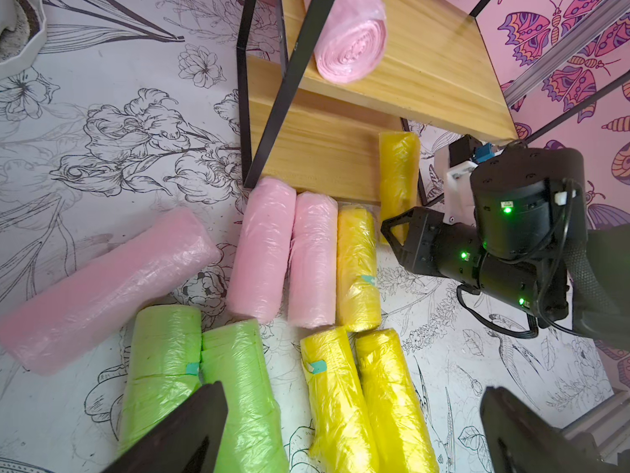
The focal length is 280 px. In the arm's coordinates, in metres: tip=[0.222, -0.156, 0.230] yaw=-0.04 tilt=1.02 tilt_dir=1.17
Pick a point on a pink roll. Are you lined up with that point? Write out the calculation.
Pink roll: at (63, 322)
Where the gripper would land if lowered vertically: (252, 394)
Gap right in the image ≈ -0.133 m
Gap up in the image ≈ 0.043 m
Image right, in the arm's axes = (cos(yaw), sin(yaw)) = (cos(-0.04), sin(-0.04)) = (0.999, -0.040)
Image up, in the arm's axes = (-sin(yaw), cos(yaw)) = (0.040, 0.999)
Move = gap right × image right + gap up × image up = -0.133 × (0.999, -0.040) + 0.043 × (0.040, 0.999) = (-0.131, 0.048) m
Goal = tip + move = (0.222, -0.156) + (-0.131, 0.048) = (0.091, -0.108) m
Distance to move = √((-0.131)² + 0.048²) = 0.140 m
Lined up (within 0.02 m)? 0.140 ≥ 0.02, so no
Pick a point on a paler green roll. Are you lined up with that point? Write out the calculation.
Paler green roll: at (253, 461)
Where the gripper would land if lowered vertically: (252, 394)
Gap right in the image ≈ 0.008 m
Gap up in the image ≈ -0.044 m
Image right, in the arm's axes = (cos(yaw), sin(yaw)) = (cos(-0.04), sin(-0.04)) = (0.999, -0.040)
Image up, in the arm's axes = (-sin(yaw), cos(yaw)) = (0.040, 0.999)
Move = gap right × image right + gap up × image up = 0.008 × (0.999, -0.040) + (-0.044) × (0.040, 0.999) = (0.006, -0.044) m
Goal = tip + move = (0.222, -0.156) + (0.006, -0.044) = (0.228, -0.200) m
Distance to move = √(0.006² + (-0.044)²) = 0.044 m
Lined up (within 0.02 m)? 0.044 ≥ 0.02, so no
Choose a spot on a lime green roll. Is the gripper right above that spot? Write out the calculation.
Lime green roll: at (166, 340)
Where the gripper would land if lowered vertically: (252, 394)
Gap right in the image ≈ -0.069 m
Gap up in the image ≈ 0.035 m
Image right, in the arm's axes = (cos(yaw), sin(yaw)) = (cos(-0.04), sin(-0.04)) = (0.999, -0.040)
Image up, in the arm's axes = (-sin(yaw), cos(yaw)) = (0.040, 0.999)
Move = gap right × image right + gap up × image up = -0.069 × (0.999, -0.040) + 0.035 × (0.040, 0.999) = (-0.068, 0.038) m
Goal = tip + move = (0.222, -0.156) + (-0.068, 0.038) = (0.154, -0.118) m
Distance to move = √((-0.068)² + 0.038²) = 0.078 m
Lined up (within 0.02 m)? 0.078 ≥ 0.02, so no
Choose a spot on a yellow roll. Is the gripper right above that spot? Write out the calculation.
Yellow roll: at (345, 450)
Where the gripper would land if lowered vertically: (252, 394)
Gap right in the image ≈ 0.090 m
Gap up in the image ≈ -0.044 m
Image right, in the arm's axes = (cos(yaw), sin(yaw)) = (cos(-0.04), sin(-0.04)) = (0.999, -0.040)
Image up, in the arm's axes = (-sin(yaw), cos(yaw)) = (0.040, 0.999)
Move = gap right × image right + gap up × image up = 0.090 × (0.999, -0.040) + (-0.044) × (0.040, 0.999) = (0.088, -0.048) m
Goal = tip + move = (0.222, -0.156) + (0.088, -0.048) = (0.310, -0.204) m
Distance to move = √(0.088² + (-0.048)²) = 0.100 m
Lined up (within 0.02 m)? 0.100 ≥ 0.02, so no
